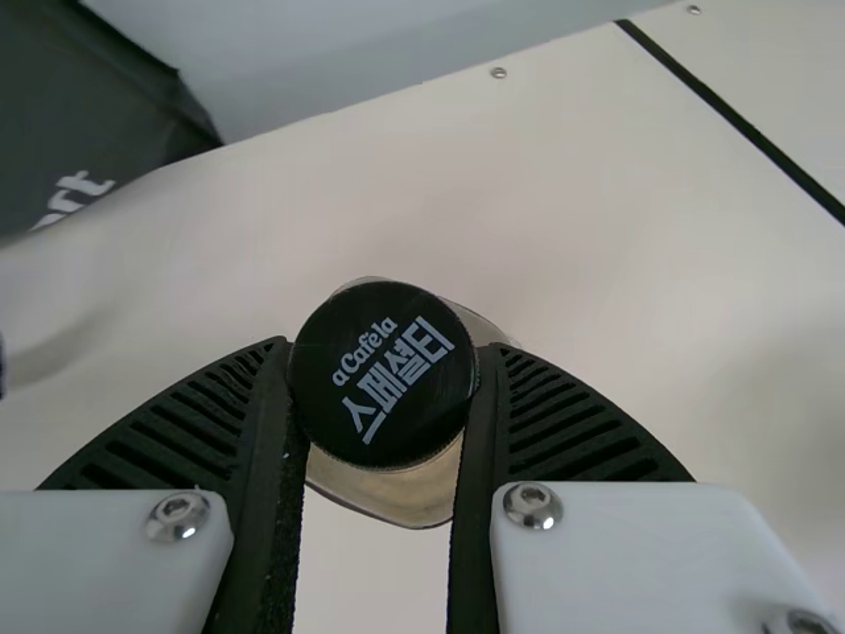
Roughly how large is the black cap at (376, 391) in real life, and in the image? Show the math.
Physical span ≈ 3.8 cm
Edge pixels: (356, 464), (407, 284)
Apparent span = √((407 − 356)² + (464 − 284)²) = 187 px
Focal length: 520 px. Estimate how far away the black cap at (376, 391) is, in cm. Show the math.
Depth = focal length × physical span ÷ apparent span = 520 × 3.8 ÷ 187 = 10.6 cm
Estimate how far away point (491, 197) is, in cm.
41.1
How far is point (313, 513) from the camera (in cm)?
29.3
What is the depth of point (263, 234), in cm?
37.9
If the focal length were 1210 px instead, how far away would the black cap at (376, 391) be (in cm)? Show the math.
Depth = focal length × physical span ÷ apparent span = 1210 × 3.8 ÷ 187 = 24.6 cm
